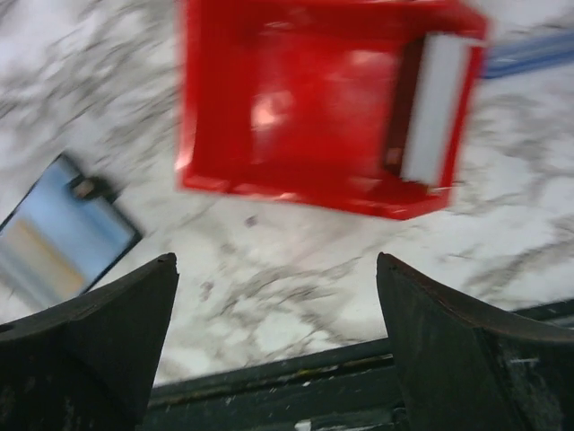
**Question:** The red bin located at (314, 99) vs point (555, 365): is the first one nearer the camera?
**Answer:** nope

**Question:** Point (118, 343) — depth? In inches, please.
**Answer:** about 3.9 in

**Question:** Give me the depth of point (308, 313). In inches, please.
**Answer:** about 12.7 in

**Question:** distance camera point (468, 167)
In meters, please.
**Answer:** about 0.266 m

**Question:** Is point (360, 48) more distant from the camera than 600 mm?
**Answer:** nope

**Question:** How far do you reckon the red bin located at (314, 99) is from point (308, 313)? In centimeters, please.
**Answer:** about 18.7 cm

